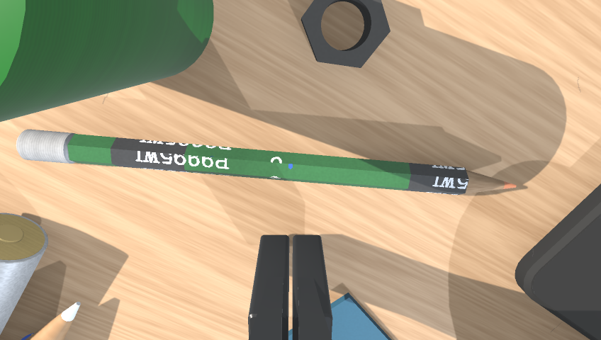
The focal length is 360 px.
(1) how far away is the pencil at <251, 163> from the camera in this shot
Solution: Approximately 10.2 centimeters
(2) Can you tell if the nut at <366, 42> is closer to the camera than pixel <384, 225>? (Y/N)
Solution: Y
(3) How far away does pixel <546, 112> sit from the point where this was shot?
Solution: Approximately 10.6 centimeters
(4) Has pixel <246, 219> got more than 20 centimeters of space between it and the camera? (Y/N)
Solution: N
